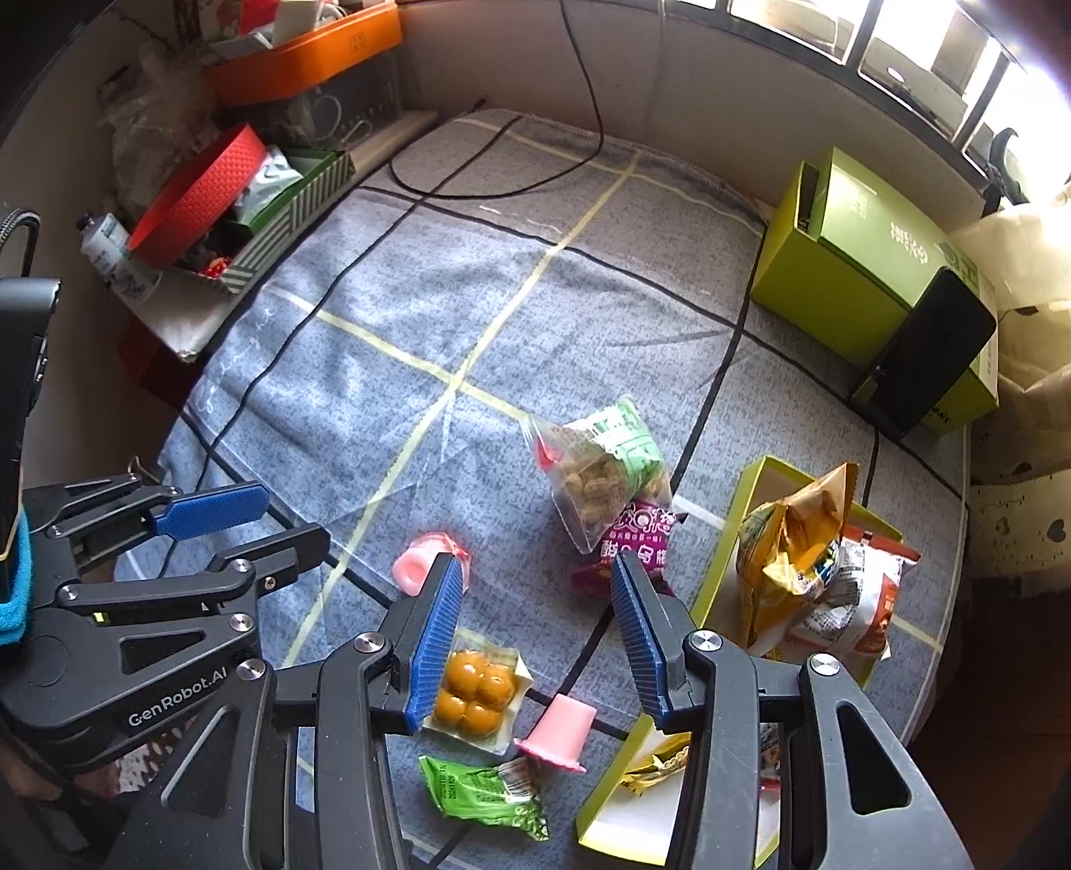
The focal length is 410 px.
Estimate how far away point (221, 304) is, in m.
0.339
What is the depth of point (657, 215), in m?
0.351
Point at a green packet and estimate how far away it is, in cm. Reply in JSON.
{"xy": [482, 787], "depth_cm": 18.6}
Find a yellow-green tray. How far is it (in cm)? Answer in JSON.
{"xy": [720, 555], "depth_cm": 23.6}
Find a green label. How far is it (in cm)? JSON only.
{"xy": [634, 444], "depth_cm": 21.6}
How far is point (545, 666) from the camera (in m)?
0.234
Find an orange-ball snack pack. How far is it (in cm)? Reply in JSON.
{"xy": [475, 689], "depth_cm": 21.4}
